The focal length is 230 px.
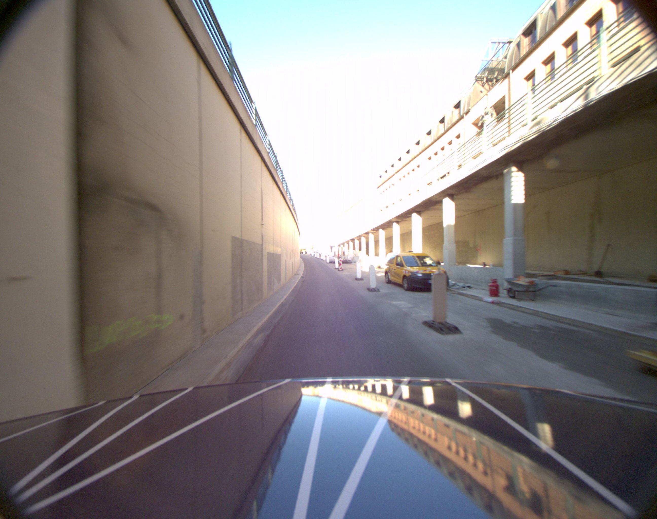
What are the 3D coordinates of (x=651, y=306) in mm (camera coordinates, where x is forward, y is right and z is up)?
(4739, 6605, -911)

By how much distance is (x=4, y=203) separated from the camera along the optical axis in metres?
1.56

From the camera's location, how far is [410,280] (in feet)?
32.0

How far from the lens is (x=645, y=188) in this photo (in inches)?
321

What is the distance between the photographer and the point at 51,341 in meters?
1.82

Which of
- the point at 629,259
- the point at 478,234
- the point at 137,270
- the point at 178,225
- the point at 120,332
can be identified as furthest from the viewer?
the point at 478,234

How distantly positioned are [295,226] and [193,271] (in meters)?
17.1

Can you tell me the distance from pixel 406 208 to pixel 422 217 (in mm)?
3165

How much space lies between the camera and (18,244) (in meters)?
1.64

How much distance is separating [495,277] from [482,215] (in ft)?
30.6

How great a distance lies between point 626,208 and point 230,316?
1425 centimetres

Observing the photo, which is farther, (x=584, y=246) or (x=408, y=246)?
(x=408, y=246)

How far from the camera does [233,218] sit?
216 inches

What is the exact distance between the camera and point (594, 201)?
9720 millimetres

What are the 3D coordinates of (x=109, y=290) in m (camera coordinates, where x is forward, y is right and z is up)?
(2.29, -2.18, -0.29)

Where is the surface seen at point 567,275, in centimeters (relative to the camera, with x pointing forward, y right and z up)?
(1004, 1032, -57)

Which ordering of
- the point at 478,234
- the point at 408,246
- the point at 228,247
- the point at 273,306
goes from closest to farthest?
the point at 228,247, the point at 273,306, the point at 478,234, the point at 408,246

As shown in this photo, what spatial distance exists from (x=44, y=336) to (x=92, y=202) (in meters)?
1.18

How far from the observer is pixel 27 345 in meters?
1.66

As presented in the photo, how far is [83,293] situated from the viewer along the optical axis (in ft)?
6.71

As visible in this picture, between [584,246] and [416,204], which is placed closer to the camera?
[584,246]

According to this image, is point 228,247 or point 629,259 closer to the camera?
point 228,247

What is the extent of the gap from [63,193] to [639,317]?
9426 millimetres
